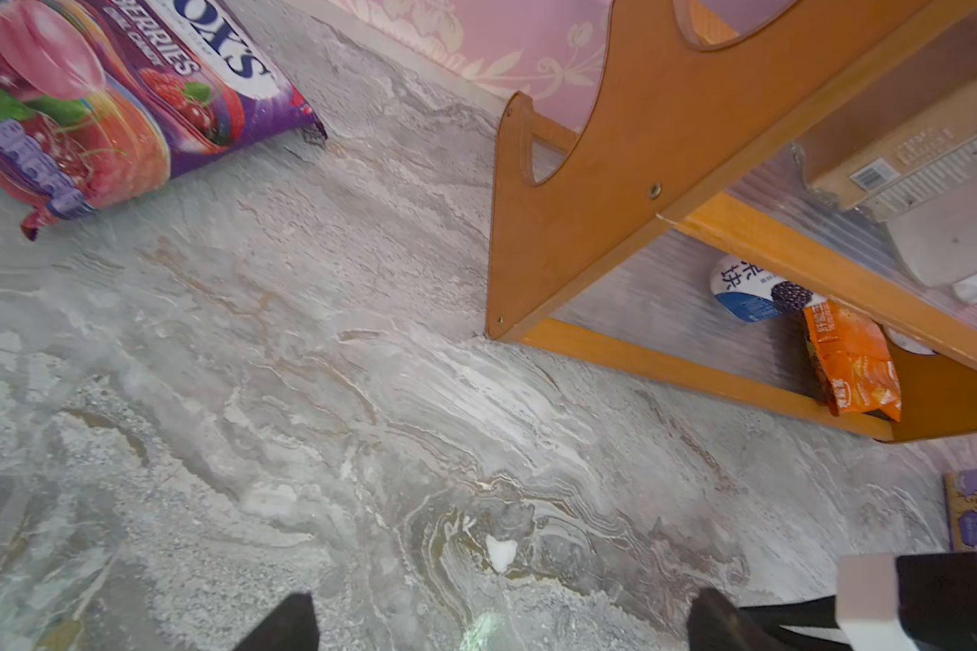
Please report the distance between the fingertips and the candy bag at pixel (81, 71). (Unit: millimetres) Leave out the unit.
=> 280
